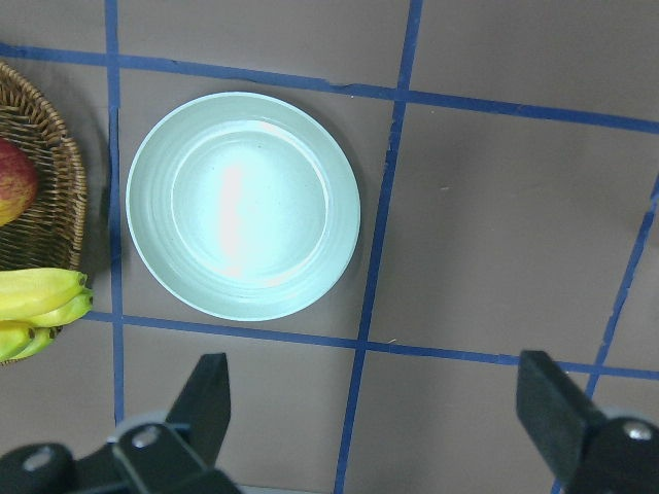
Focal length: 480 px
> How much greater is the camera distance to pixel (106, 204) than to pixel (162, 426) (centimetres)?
Roughly 32.6 centimeters
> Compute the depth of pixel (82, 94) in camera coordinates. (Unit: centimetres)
Roughly 40.0 centimeters
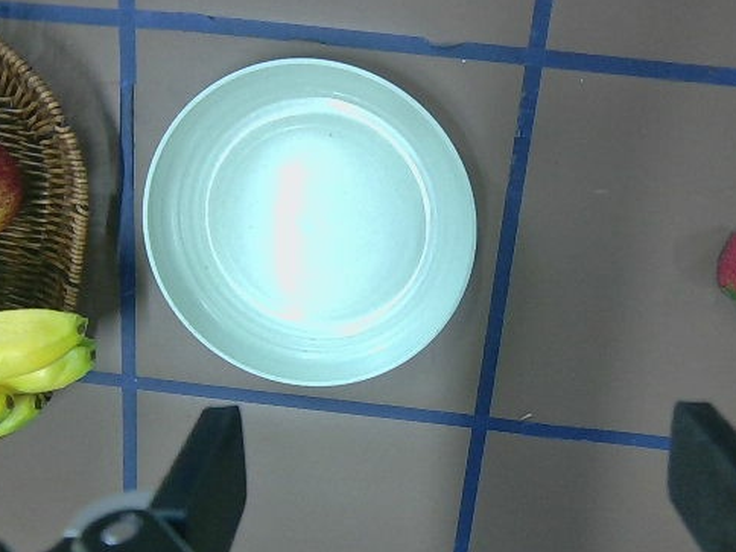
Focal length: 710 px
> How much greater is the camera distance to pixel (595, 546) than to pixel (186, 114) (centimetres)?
Roughly 9.5 centimeters
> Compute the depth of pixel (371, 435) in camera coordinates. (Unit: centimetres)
Roughly 48.8 centimeters
